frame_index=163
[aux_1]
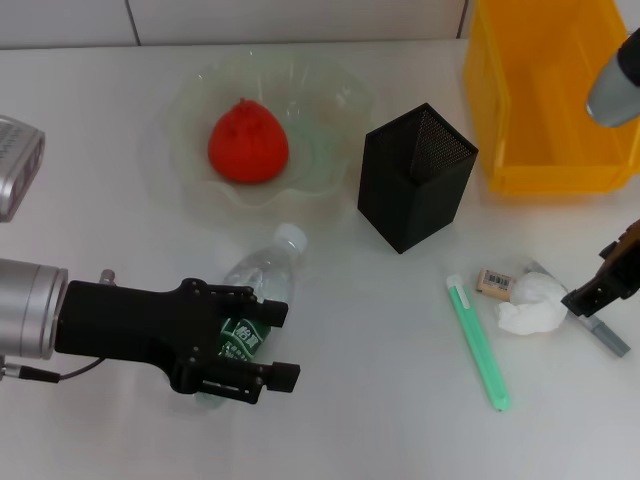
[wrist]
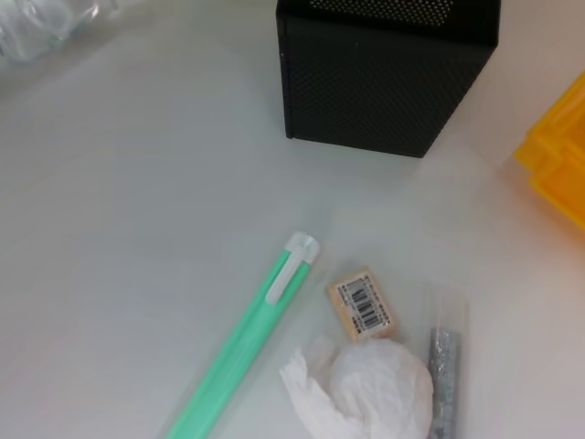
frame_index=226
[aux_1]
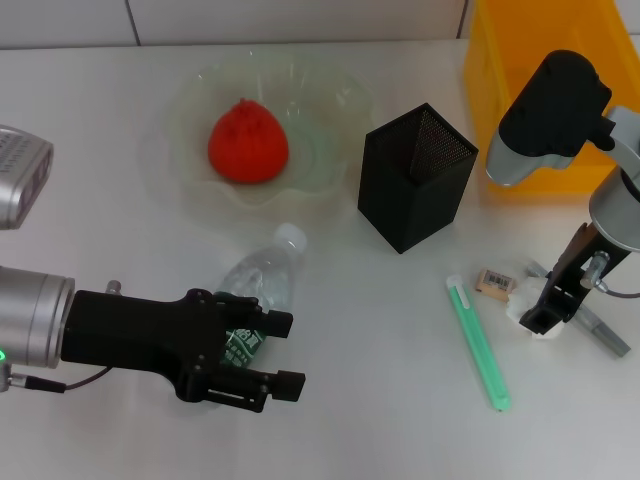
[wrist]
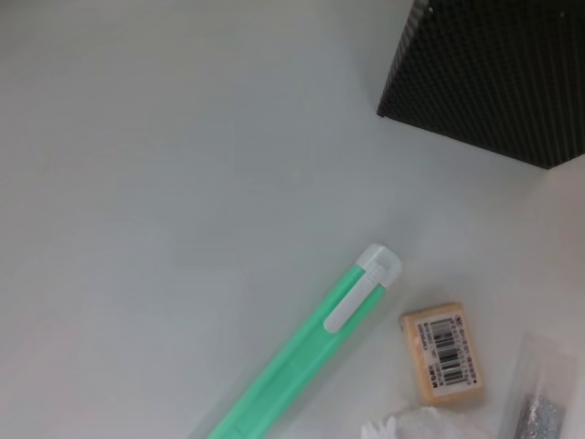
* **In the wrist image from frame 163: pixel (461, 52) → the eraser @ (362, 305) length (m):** 0.120
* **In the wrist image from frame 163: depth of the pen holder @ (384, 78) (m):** 0.206
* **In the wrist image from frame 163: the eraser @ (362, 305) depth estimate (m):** 0.253
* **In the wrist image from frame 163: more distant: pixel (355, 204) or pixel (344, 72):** pixel (355, 204)
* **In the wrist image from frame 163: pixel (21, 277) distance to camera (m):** 0.266
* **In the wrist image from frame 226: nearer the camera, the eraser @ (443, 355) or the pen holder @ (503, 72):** pen holder
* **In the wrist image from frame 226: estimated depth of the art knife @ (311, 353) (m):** 0.199
